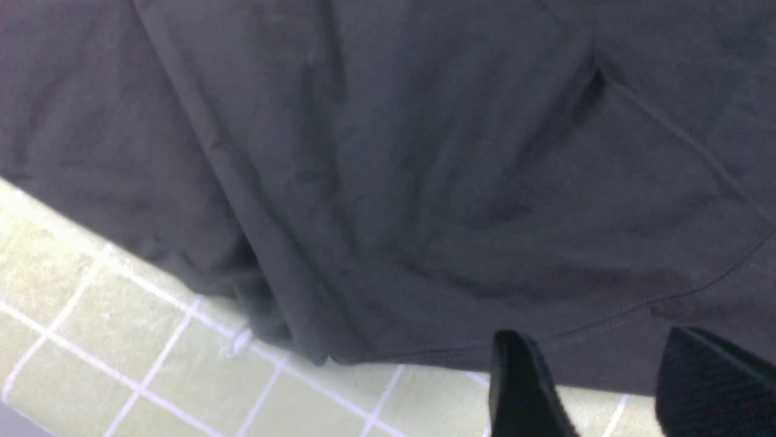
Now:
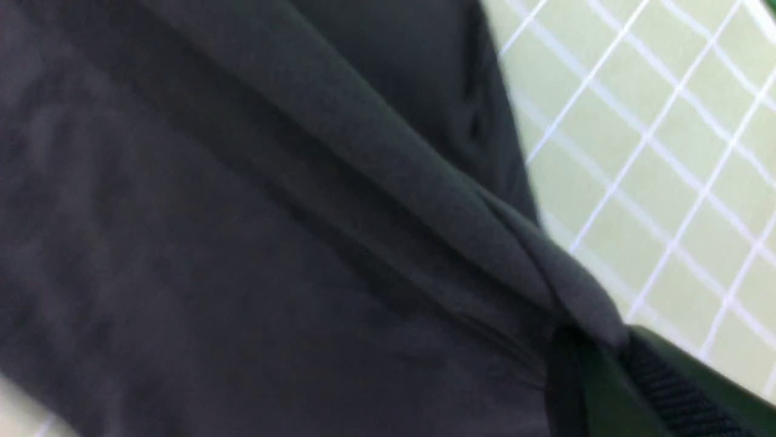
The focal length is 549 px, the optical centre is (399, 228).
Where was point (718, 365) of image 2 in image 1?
out of view
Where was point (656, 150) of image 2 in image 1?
out of view
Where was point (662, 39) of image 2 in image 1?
out of view
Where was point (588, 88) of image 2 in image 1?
out of view
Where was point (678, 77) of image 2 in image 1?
out of view
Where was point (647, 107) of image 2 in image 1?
out of view
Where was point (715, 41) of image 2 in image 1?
out of view
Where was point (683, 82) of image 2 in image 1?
out of view
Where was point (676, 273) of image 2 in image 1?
out of view
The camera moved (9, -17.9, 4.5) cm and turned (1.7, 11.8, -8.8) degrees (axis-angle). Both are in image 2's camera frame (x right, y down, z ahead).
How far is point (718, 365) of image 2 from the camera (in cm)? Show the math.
Same point in image 1: out of view, so can't triangulate
Estimated depth ≈ 31.3 cm
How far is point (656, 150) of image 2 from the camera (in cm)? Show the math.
Same point in image 1: out of view, so can't triangulate
Estimated depth ≈ 32.3 cm
